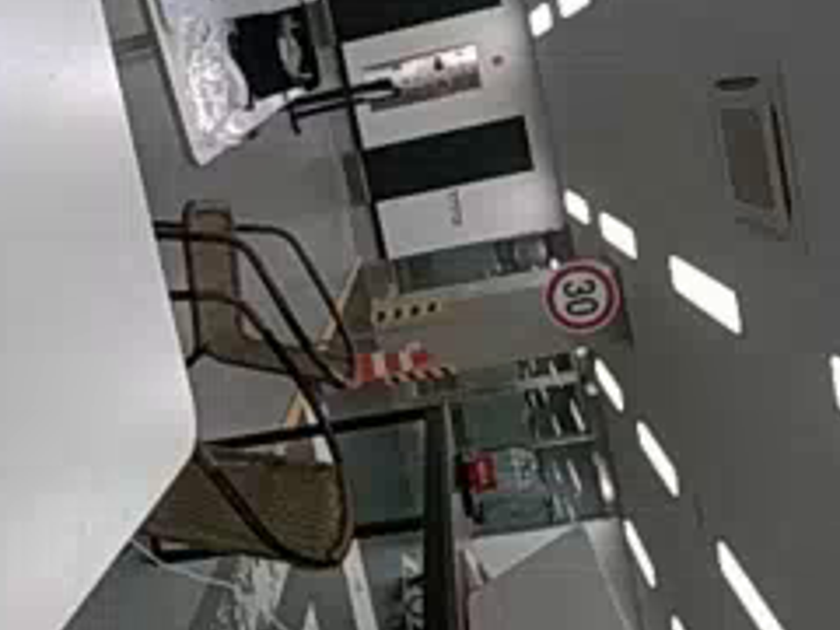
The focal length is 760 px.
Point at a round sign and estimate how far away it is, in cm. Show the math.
Location: (582, 292)
Edges: (547, 308), (617, 285)
Apparent span = sqrt((617 - 547)^2 + (308 - 285)^2) = 74 px
Actual span ≈ 45.2 cm
Depth = focal length * actual span / apparent span = 760 * 45.2 / 74 = 464.2 cm
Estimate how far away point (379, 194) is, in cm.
1074.7
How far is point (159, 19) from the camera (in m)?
1.14
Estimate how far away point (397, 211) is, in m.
10.74
